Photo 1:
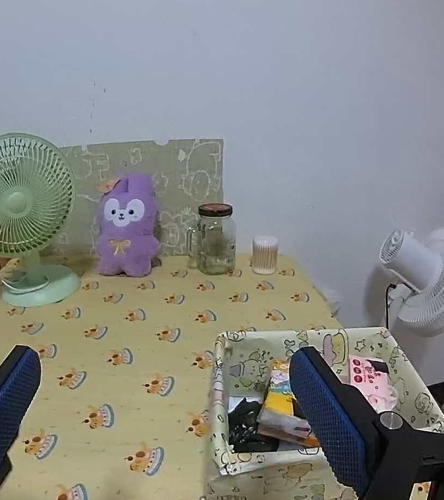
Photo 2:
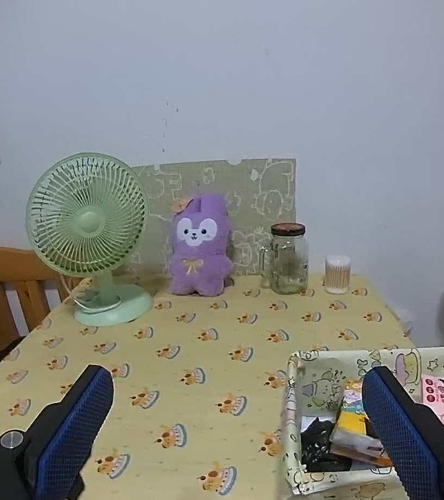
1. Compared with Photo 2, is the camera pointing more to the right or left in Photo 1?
right
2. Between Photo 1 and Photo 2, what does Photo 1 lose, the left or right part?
left
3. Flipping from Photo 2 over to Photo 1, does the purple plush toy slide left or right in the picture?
left
